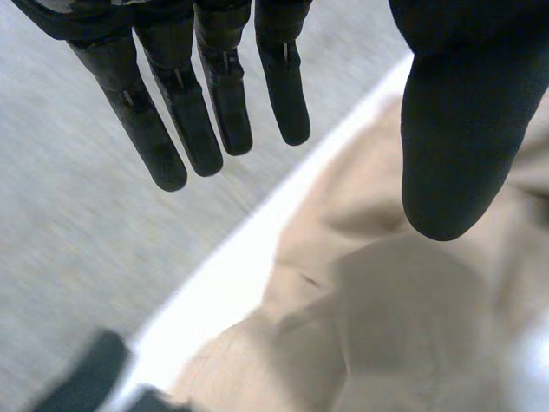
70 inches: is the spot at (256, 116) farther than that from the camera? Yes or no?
No.
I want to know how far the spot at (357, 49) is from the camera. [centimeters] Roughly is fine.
Approximately 80 centimeters.
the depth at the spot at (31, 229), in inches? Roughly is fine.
Depth: 22 inches.
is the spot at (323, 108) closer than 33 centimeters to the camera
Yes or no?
No.
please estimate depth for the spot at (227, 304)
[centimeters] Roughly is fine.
Maybe 43 centimeters.
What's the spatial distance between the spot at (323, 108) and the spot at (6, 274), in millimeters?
~669 millimeters
